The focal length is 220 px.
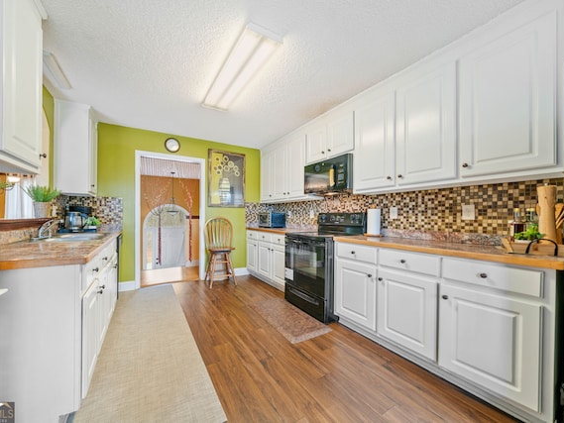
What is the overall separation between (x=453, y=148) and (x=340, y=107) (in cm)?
128

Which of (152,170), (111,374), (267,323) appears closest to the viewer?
(111,374)

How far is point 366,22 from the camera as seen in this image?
1511mm

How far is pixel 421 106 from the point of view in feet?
6.16

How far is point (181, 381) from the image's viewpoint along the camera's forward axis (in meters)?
1.44

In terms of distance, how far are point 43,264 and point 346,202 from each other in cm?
280

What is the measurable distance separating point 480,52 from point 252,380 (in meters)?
2.65

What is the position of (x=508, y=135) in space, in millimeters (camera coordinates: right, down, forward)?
(1383, -470, 1476)

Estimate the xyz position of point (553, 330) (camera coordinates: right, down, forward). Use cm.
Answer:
(127, 56, 115)

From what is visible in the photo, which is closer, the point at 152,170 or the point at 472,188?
the point at 472,188

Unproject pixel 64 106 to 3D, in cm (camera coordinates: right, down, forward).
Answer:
(-245, -118, 237)

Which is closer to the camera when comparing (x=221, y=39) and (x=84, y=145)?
(x=221, y=39)

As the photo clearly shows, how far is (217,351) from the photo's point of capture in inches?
70.1

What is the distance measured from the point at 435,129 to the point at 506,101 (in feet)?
1.27

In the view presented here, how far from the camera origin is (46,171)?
2.13 meters

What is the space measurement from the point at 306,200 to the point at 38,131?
3.05 m

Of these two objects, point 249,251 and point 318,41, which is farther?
point 249,251

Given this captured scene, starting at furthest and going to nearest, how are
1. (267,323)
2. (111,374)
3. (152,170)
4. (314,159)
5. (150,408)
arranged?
(152,170) > (314,159) > (267,323) > (111,374) > (150,408)

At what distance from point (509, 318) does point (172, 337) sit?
234 centimetres

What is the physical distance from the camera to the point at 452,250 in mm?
1490

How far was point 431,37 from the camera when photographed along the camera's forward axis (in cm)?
165

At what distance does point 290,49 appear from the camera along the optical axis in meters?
1.72

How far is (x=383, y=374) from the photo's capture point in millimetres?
1596
